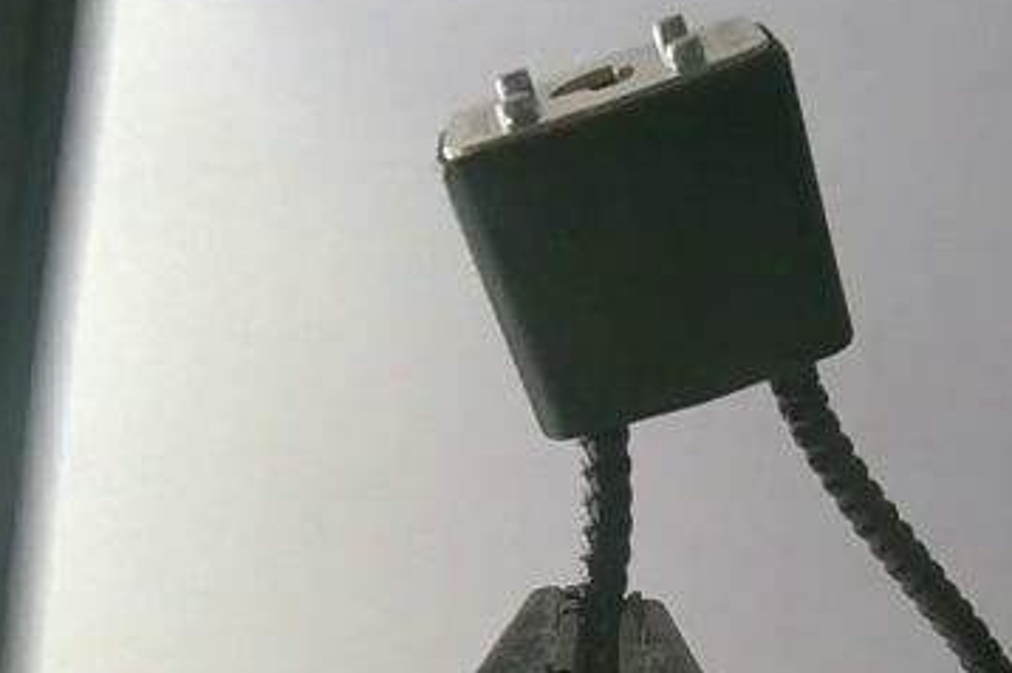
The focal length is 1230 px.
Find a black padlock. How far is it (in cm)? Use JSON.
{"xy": [634, 193], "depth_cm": 11.0}
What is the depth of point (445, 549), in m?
0.796
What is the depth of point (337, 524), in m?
0.820
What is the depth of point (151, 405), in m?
0.876
